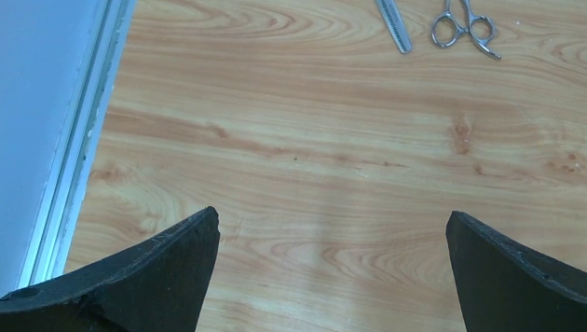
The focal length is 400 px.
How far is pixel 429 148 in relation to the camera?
1.089ft

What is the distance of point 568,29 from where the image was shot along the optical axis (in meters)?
0.330

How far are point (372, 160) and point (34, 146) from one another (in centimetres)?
33.1

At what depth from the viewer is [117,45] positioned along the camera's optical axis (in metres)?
0.417

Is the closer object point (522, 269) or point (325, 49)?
point (522, 269)

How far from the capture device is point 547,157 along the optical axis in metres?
0.313

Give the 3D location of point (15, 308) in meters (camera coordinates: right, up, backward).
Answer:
(-0.042, -0.021, -0.065)

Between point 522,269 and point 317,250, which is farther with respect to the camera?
point 317,250

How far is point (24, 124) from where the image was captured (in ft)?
1.342

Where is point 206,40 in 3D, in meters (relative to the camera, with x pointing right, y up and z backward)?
(-0.080, 0.117, -0.389)

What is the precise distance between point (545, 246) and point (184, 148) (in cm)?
31.5

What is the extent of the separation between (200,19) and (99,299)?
0.361 meters

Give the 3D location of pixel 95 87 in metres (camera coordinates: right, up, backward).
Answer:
(-0.197, 0.079, -0.426)

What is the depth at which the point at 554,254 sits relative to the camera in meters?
0.297

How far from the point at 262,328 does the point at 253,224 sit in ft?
0.278

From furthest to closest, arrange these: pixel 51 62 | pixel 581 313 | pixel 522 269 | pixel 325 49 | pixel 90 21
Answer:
pixel 90 21, pixel 51 62, pixel 325 49, pixel 522 269, pixel 581 313

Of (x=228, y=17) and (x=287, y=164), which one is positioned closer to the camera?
(x=287, y=164)

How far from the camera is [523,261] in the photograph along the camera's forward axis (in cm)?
9.1

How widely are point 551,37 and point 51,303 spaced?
0.397m

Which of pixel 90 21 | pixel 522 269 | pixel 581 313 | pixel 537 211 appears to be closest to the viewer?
pixel 581 313

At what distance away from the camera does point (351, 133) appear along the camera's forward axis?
13.64 inches

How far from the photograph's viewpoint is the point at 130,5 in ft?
1.377

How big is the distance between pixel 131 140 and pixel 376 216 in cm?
23.1
